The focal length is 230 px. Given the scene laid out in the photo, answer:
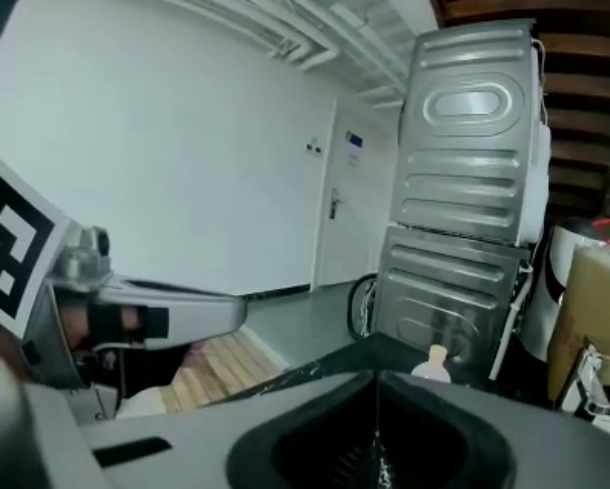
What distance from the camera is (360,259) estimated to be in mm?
2969

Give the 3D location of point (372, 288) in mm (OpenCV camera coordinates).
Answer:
(487, 325, 1639)

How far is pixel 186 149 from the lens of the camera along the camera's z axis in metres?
1.67

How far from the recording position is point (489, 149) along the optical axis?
1.774ft

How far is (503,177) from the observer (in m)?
0.51

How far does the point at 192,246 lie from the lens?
1.83 metres

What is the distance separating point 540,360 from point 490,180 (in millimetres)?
1052

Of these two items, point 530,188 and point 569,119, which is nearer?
point 530,188

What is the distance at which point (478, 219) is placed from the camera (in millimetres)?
578

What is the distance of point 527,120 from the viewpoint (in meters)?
0.44

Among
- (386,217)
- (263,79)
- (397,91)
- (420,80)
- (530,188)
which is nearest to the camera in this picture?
(530,188)

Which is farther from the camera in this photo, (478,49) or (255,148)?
(255,148)

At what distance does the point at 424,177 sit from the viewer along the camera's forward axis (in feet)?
2.37

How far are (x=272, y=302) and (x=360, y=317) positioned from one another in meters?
0.85

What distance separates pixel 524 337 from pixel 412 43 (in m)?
2.59

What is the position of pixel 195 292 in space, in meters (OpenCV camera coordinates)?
(-0.074, 0.031, 0.158)

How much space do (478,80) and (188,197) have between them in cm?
187.0

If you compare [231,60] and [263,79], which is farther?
[263,79]

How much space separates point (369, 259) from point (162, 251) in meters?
2.37

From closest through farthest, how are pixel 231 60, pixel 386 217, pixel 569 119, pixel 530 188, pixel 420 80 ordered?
1. pixel 530 188
2. pixel 420 80
3. pixel 569 119
4. pixel 231 60
5. pixel 386 217

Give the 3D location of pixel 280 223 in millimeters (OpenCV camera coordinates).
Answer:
(-231, -193, 2234)

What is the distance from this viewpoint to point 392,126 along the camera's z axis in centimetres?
288.6

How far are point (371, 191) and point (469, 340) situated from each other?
2.52m
